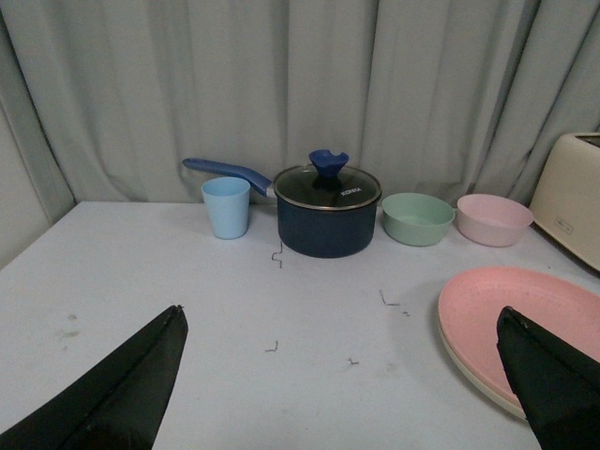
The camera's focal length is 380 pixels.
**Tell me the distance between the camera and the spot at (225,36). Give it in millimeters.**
540 mm

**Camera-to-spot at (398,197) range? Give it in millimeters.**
682 mm

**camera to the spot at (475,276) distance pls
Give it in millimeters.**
488 mm

